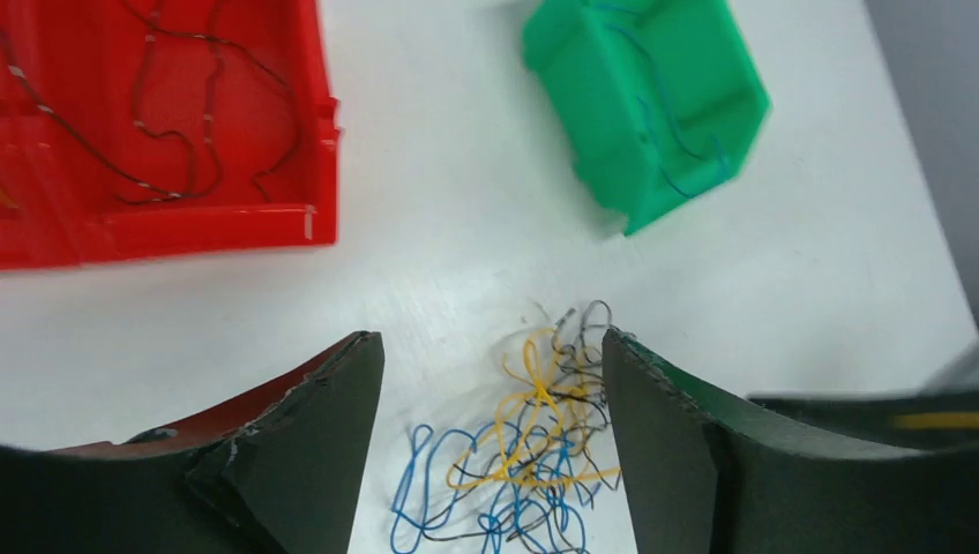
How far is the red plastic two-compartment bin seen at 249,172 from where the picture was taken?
289 mm
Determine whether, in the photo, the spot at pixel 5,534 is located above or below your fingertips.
below
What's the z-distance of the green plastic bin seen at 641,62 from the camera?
408 mm
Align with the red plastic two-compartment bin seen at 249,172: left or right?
left
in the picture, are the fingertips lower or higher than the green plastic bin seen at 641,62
lower
